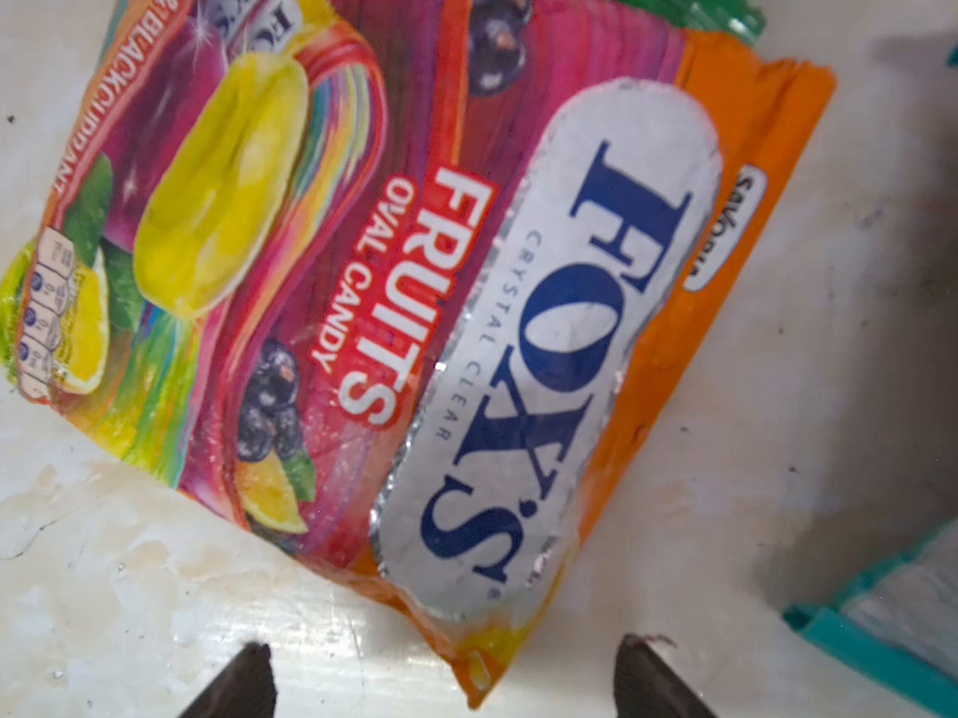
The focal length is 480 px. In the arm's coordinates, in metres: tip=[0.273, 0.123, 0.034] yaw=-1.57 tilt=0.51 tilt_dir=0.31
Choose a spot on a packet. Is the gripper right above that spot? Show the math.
Packet: pixel (367, 286)
Spot straight below the gripper: (438, 654)
Gap right in the image: about -0.010 m
Gap up in the image: about 0.069 m
Image right, in the arm's axes = (cos(yaw), sin(yaw)) = (cos(-1.57), sin(-1.57)) = (0.001, -1.000)
Image up, in the arm's axes = (-sin(yaw), cos(yaw)) = (1.000, 0.001)
Move = gap right * image right + gap up * image up = -0.010 * (0.001, -1.000) + 0.069 * (1.000, 0.001) = (0.069, 0.010) m
Goal = tip + move = (0.273, 0.123) + (0.069, 0.010) = (0.342, 0.133) m
Length of the move = sqrt(0.069^2 + 0.010^2) = 0.070 m
Lined up (within 0.02 m)? 0.070 >= 0.02, so no
